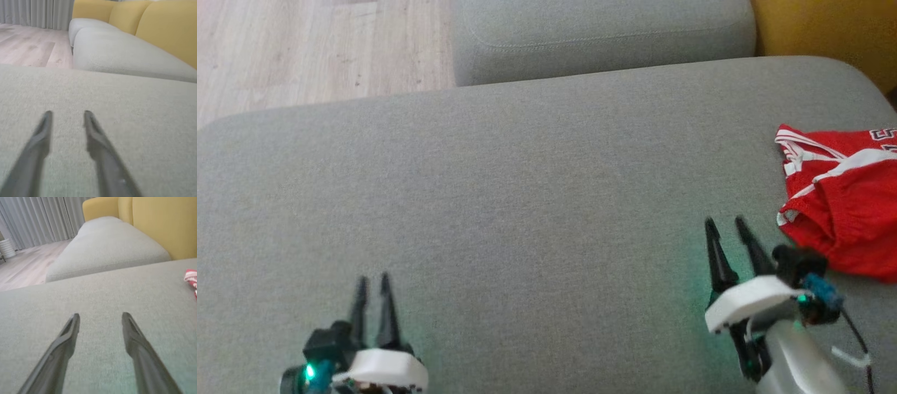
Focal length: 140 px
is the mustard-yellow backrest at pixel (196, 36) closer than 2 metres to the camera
Yes
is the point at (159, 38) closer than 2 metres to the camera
Yes
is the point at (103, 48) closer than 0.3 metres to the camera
No
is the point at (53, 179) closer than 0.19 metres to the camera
Yes
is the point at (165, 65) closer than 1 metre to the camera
Yes
